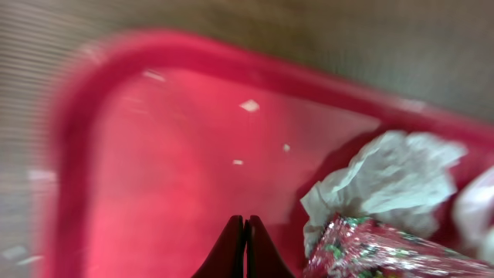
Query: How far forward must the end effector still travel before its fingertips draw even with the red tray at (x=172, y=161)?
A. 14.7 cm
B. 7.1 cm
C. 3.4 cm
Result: C.
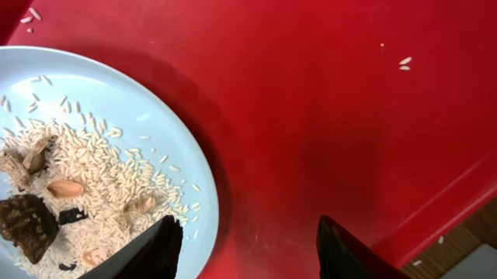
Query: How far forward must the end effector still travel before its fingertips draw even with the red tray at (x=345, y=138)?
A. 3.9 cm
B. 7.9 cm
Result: B.
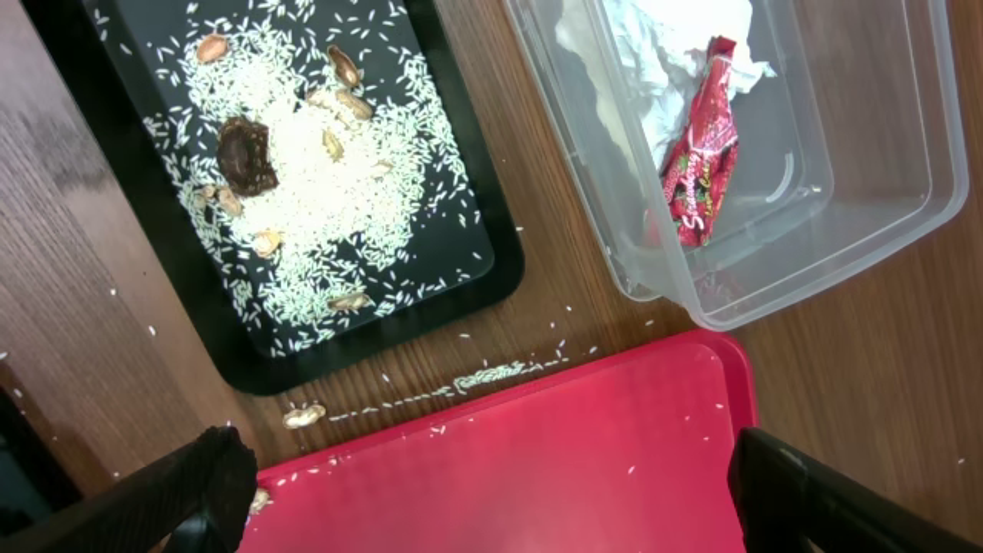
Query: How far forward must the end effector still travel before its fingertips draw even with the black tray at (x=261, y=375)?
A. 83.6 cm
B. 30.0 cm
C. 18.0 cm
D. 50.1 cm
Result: C.
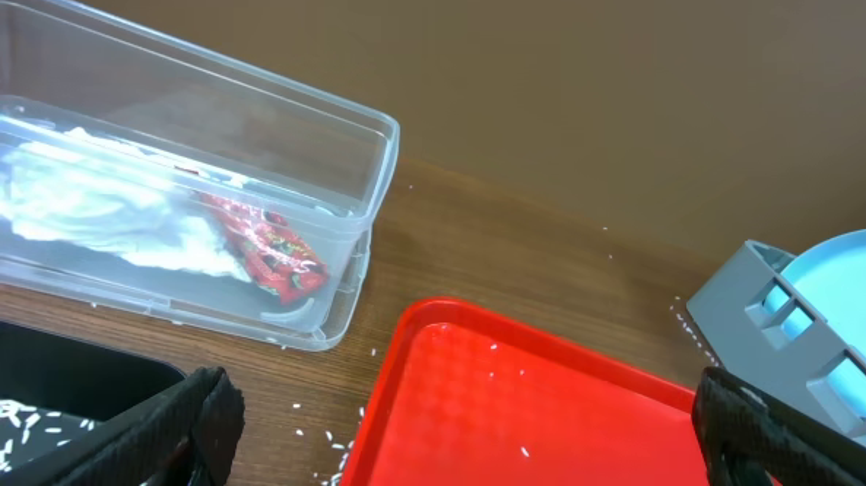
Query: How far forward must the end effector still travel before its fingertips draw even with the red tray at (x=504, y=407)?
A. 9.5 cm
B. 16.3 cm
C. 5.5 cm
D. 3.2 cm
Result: B.
